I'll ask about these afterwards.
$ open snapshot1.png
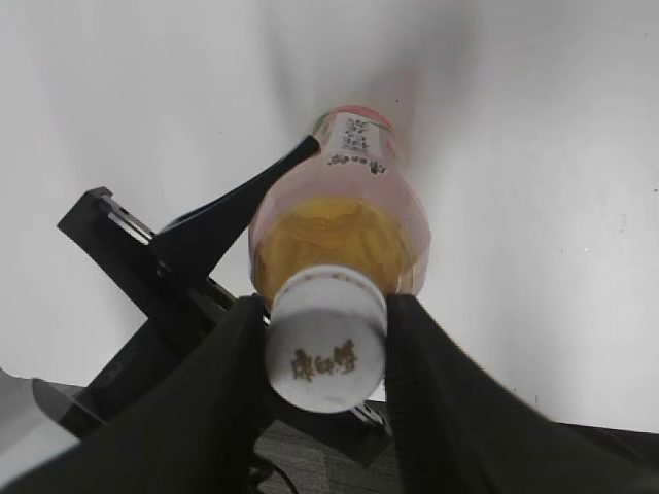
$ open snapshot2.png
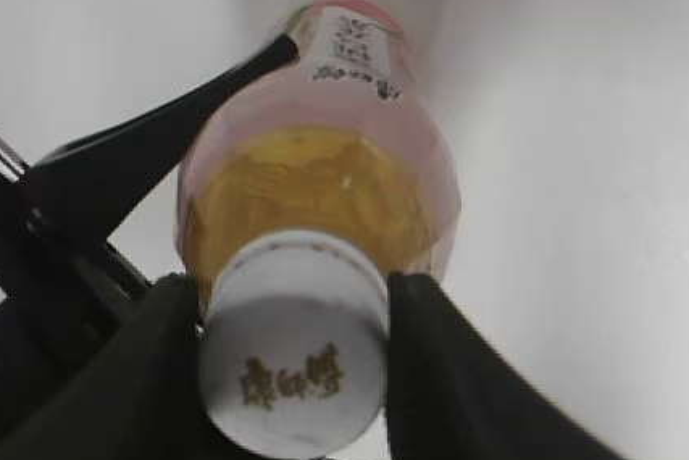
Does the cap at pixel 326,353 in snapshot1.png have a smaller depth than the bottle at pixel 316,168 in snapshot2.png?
Yes
